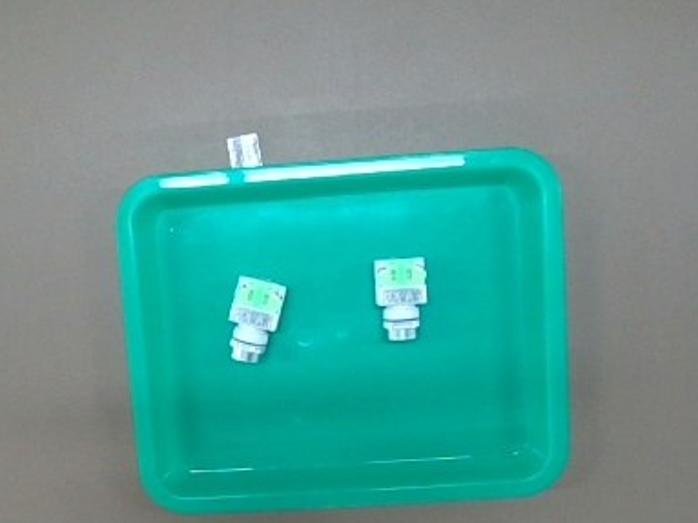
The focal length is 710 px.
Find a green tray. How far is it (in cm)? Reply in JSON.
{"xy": [349, 416], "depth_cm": 56.5}
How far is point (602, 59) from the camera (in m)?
0.52
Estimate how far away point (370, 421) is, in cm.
56.5
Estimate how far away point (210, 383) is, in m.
0.57
